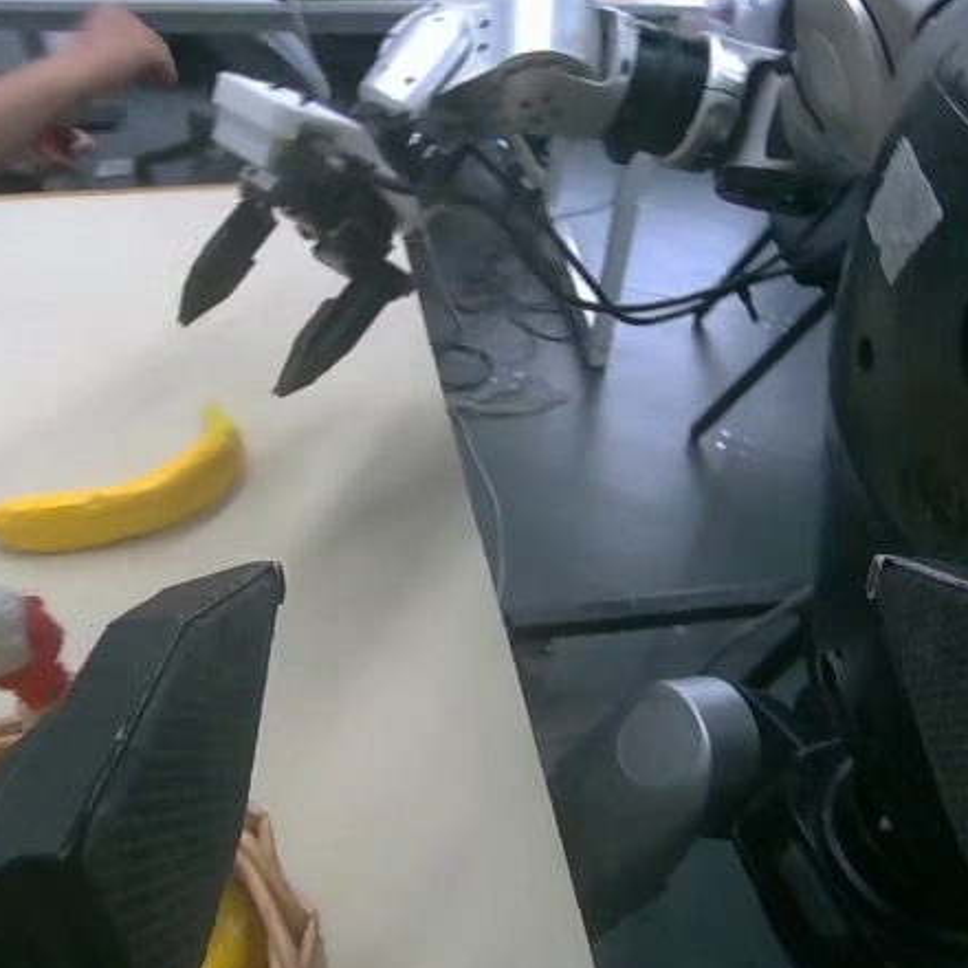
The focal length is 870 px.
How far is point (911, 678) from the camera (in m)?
0.097
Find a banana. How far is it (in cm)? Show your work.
Location: (183, 487)
Edges: (11, 547), (240, 444)
Size in the image = √((240 - 11)² + (547 - 444)²) = 251 px
Real size ≈ 11.8 cm
Distance from the camera = focal length × real size / size in the image = 870 × 11.8 / 251 = 40.9 cm
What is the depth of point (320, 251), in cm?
39.9
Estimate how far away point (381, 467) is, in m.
0.469
